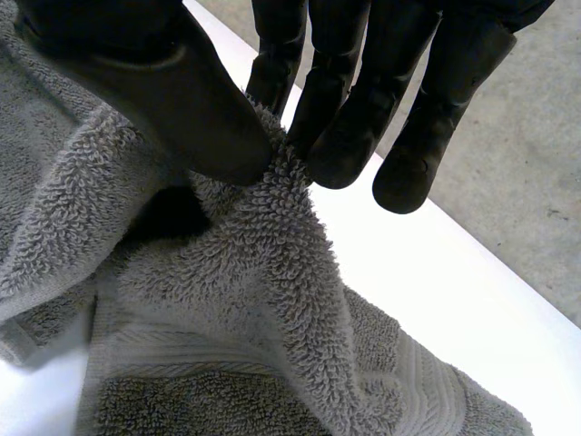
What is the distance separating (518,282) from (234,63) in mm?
597

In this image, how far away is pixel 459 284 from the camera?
1.546 ft

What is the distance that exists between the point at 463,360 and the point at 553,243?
296 millimetres

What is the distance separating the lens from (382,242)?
0.454 metres

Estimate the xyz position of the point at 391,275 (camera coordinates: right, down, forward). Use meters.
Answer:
(0.122, 0.071, 0.418)

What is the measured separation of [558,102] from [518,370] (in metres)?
0.368

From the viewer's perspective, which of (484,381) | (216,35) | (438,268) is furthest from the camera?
(216,35)

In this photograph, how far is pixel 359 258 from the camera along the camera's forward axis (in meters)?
0.412

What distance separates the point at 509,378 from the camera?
15.40 inches

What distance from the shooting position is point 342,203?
18.71 inches

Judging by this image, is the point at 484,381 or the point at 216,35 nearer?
the point at 484,381

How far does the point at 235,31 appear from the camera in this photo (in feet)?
2.505

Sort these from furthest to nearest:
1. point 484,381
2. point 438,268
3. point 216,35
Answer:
1. point 216,35
2. point 438,268
3. point 484,381

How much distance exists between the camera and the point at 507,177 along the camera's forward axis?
0.553m

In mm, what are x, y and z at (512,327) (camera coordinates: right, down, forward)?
(293, 146, 461)

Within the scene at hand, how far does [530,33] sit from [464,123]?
0.142 metres

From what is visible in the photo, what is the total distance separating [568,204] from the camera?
0.519m

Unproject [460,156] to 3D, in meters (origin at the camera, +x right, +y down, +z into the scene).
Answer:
(0.284, -0.095, 0.583)

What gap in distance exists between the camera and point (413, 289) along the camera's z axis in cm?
41.9

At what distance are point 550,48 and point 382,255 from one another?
1.241ft

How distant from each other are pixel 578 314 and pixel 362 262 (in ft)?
1.301

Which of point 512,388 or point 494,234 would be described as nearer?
point 512,388

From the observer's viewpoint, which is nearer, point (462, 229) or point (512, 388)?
point (512, 388)
